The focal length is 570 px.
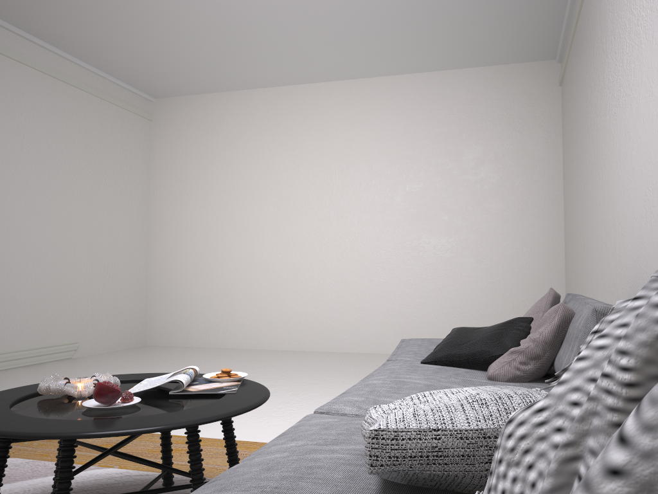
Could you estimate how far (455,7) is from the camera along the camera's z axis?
16.3 feet

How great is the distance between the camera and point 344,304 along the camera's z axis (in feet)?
21.8

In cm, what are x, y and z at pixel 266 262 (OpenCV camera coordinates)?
(-104, 18, 693)

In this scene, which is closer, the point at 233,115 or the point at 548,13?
the point at 548,13

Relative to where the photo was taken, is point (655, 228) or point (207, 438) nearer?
point (655, 228)

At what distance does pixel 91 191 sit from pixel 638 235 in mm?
5710

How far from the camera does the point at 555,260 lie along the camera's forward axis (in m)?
6.04

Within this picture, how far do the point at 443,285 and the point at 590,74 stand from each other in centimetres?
294

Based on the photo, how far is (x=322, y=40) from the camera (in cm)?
566

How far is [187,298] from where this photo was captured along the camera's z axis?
7189 millimetres

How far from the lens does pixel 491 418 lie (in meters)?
0.90

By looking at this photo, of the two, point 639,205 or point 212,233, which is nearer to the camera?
point 639,205

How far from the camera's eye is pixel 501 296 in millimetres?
6170

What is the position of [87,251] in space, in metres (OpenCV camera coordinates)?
(-2.93, 0.05, 6.30)

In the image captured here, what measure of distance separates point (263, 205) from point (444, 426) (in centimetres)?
626

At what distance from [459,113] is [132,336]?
474cm

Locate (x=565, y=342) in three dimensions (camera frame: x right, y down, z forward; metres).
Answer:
(0.75, 0.33, 2.01)

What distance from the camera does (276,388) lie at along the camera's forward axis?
4.40 metres

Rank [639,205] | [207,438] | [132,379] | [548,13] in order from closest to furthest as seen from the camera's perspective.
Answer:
[132,379] < [639,205] < [207,438] < [548,13]

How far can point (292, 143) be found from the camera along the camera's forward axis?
692 cm

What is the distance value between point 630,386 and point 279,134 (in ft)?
22.3

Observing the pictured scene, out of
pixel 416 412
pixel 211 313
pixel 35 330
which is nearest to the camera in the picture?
pixel 416 412

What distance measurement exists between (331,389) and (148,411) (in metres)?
2.77
